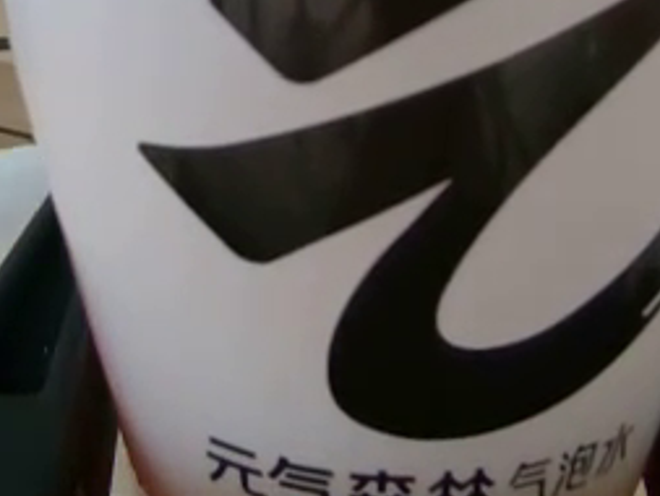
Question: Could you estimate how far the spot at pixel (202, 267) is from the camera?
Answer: 6.5 cm

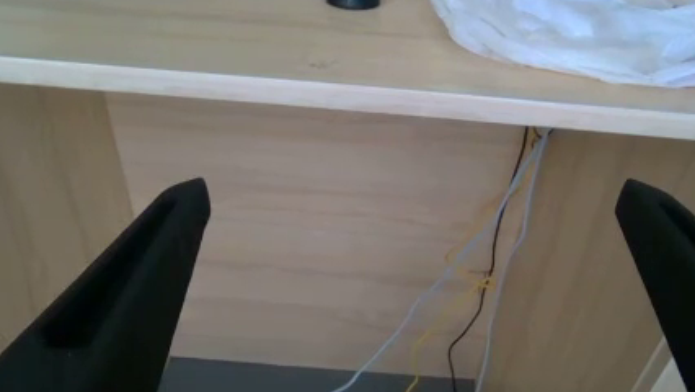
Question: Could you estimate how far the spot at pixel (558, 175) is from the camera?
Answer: 77.9 cm

